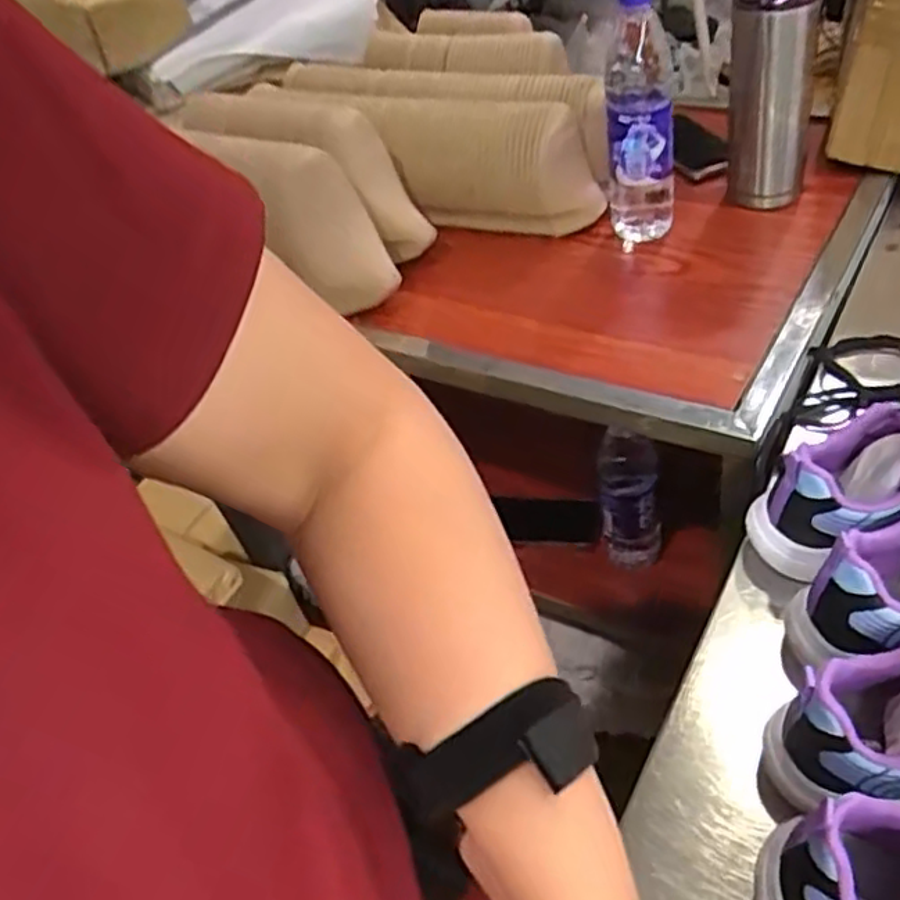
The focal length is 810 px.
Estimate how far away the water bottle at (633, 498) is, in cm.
89.9
